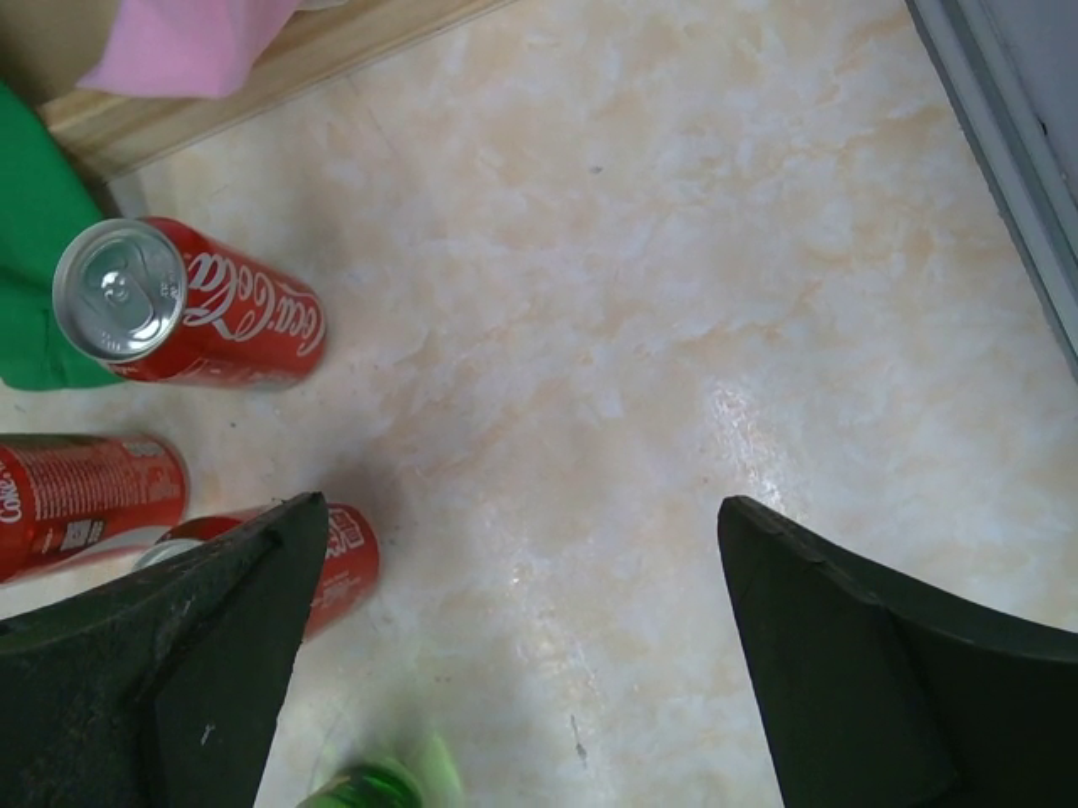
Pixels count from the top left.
Input: How wide is the Coca-Cola can at pixel x=159, y=302 where the fingers would close on it?
(A) 5.9cm (B) 3.6cm (C) 2.2cm
Output: A
Input: What's the overall length of the Coca-Cola can at pixel x=159, y=302?
(A) 11.6cm (B) 23.7cm
Output: A
Input: What depth would a depth sensor at the camera report for the red can at pixel x=76, y=492?
(A) 55.6cm (B) 28.0cm
Output: B
